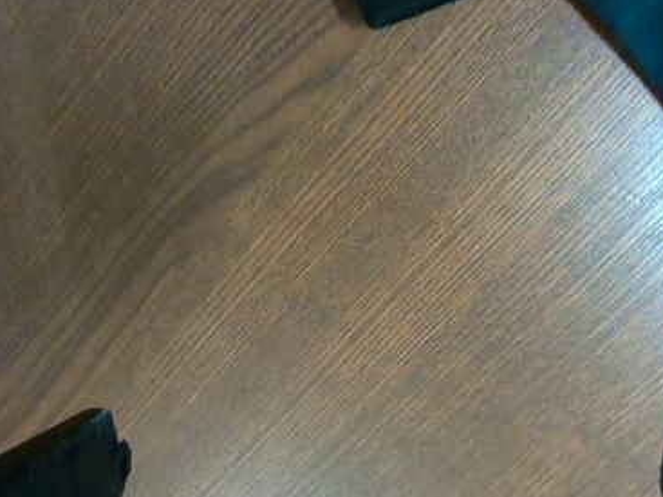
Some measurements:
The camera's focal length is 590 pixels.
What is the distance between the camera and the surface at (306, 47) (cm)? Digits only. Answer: 21.8
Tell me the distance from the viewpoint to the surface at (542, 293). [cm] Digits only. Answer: 23.2
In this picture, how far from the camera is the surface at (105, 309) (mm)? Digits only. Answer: 254
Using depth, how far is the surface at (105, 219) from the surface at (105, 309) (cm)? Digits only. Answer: 3.8
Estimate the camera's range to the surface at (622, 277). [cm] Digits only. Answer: 22.7
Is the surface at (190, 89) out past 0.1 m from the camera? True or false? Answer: True.
